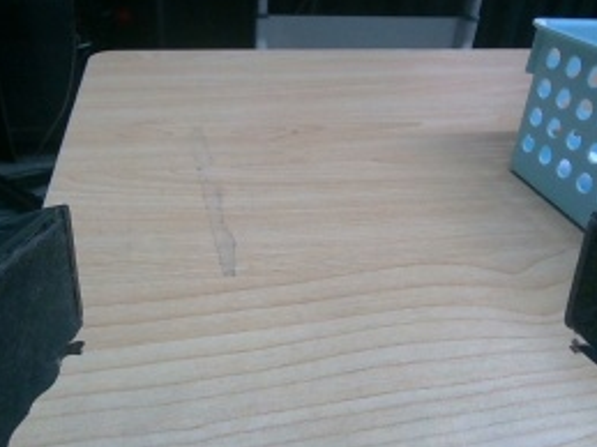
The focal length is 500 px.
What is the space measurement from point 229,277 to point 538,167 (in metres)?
0.189

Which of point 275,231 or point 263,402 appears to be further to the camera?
point 275,231

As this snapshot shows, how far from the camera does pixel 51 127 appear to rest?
106.4 centimetres

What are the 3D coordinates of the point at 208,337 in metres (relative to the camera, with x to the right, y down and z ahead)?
(-0.033, 0.042, 0.183)

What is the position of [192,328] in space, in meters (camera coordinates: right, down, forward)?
(-0.040, 0.039, 0.186)

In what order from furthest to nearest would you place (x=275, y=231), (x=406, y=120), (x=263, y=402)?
(x=406, y=120) > (x=275, y=231) > (x=263, y=402)

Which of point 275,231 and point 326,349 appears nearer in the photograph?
point 326,349

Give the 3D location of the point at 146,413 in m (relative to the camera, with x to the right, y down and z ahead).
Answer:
(-0.047, 0.059, 0.154)

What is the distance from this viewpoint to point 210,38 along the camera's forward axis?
3.962 ft

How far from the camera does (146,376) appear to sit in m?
0.166

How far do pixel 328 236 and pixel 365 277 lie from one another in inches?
1.30

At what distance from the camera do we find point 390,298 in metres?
0.209

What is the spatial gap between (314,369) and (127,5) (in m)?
1.105

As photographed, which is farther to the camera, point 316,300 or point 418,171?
point 418,171

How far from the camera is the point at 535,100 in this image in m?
0.281

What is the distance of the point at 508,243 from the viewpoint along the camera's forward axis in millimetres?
249

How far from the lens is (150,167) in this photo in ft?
0.931

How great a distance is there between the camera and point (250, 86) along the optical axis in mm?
401

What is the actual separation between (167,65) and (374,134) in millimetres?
202

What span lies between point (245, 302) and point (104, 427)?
7.0 cm

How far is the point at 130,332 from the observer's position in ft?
0.594

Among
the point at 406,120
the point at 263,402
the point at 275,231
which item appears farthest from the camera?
the point at 406,120

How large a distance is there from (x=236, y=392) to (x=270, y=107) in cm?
24.9
